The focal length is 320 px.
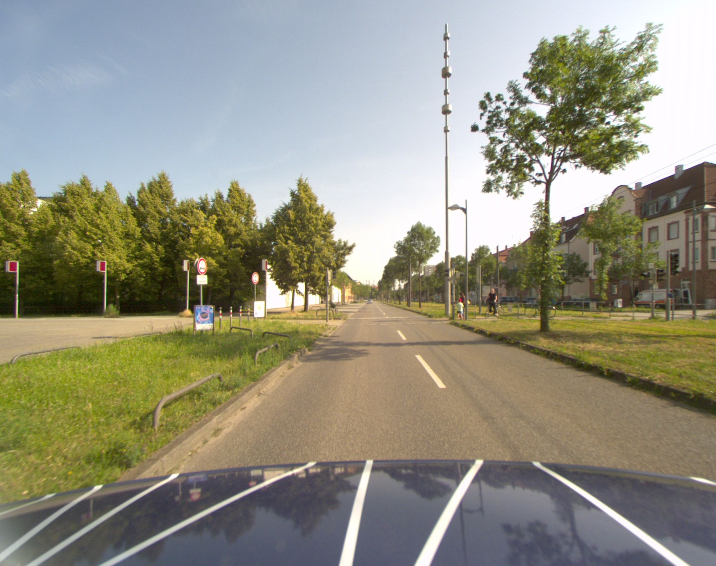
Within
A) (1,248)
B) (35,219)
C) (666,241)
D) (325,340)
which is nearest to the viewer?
(325,340)

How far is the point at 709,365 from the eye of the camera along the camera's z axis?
6.28 meters

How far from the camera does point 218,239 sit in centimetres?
2498

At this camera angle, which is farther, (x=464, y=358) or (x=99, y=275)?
(x=99, y=275)

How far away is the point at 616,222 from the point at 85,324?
109 ft

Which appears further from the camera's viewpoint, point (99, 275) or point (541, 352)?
point (99, 275)

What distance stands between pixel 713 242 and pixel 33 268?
6606cm

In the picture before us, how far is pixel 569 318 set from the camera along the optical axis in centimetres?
1980

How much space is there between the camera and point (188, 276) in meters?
22.8

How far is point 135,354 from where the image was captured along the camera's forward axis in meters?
7.91

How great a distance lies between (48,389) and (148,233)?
26743 millimetres

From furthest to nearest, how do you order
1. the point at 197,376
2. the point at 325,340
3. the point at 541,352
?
the point at 325,340 → the point at 541,352 → the point at 197,376

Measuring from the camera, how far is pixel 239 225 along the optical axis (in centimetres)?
2955

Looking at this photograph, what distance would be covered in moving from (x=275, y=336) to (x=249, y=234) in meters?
21.9

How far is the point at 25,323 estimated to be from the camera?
63.3 feet

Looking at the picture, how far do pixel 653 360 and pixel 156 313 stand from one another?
3068cm

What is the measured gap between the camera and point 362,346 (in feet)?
35.6

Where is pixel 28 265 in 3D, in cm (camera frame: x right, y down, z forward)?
(-2451, -123, 2533)

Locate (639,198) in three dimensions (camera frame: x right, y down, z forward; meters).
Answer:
(38.88, -11.57, 43.61)

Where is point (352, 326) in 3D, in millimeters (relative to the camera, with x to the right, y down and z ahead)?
(-257, 2441, 17905)

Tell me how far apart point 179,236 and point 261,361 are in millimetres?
26628

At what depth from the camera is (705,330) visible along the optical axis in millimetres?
12593

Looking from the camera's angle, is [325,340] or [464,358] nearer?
[464,358]
